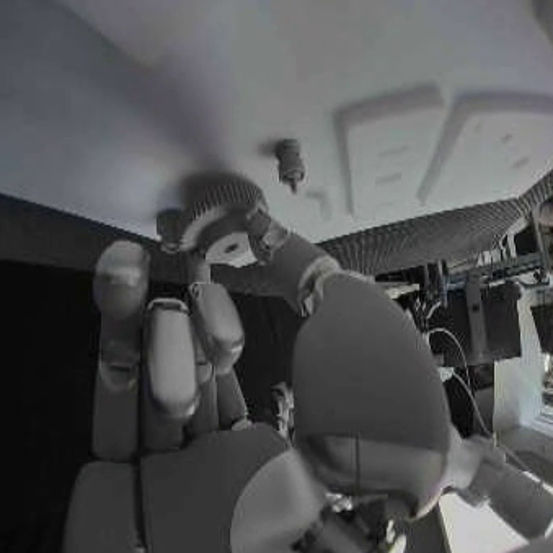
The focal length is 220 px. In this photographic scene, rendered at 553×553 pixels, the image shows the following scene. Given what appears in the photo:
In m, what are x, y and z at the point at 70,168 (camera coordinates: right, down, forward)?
(-0.101, -0.047, 0.075)

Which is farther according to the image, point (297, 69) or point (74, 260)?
point (74, 260)

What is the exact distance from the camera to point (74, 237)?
131mm

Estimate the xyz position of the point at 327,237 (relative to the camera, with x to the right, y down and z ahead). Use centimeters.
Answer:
(5.9, -3.7, 25.2)

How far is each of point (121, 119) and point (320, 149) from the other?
0.098 metres

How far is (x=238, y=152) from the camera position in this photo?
4.19 inches

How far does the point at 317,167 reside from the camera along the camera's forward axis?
0.128 metres

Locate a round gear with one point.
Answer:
(224,224)

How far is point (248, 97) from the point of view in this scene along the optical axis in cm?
7.8

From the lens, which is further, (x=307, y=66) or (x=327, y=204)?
(x=327, y=204)

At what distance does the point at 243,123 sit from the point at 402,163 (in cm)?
9.7

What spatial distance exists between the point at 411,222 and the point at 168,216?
10.38 inches

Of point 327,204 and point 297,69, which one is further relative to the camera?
point 327,204

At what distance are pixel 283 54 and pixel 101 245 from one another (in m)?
0.192

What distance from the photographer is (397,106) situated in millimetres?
82

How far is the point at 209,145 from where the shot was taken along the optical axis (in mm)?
97

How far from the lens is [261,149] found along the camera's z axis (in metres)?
0.107

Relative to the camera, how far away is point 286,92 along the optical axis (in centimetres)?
7.8
